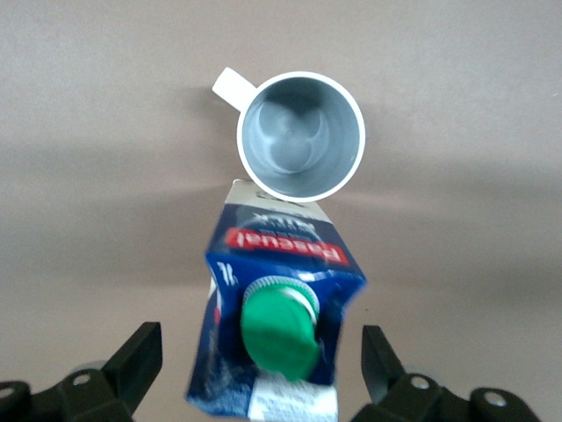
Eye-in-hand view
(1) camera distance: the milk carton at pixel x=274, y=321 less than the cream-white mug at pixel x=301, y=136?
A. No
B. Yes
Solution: B
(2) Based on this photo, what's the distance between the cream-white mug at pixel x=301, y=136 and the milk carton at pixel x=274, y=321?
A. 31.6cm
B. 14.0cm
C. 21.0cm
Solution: C
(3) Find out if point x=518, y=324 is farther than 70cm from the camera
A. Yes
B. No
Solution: B
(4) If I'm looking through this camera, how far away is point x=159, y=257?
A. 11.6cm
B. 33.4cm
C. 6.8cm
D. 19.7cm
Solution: B
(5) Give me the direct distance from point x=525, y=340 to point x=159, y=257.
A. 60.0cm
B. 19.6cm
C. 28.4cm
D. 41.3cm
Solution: D
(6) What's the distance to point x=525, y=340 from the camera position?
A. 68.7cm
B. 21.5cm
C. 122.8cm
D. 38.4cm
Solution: D
